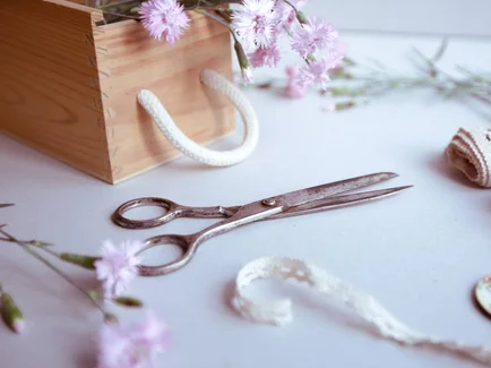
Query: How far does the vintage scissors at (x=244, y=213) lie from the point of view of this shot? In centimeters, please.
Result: 54 centimeters.
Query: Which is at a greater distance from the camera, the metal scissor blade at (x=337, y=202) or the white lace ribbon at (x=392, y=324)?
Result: The metal scissor blade.
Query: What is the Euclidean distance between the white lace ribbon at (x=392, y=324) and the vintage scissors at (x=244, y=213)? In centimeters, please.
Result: 11 centimeters.
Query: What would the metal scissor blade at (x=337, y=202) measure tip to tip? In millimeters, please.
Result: 78 millimeters.
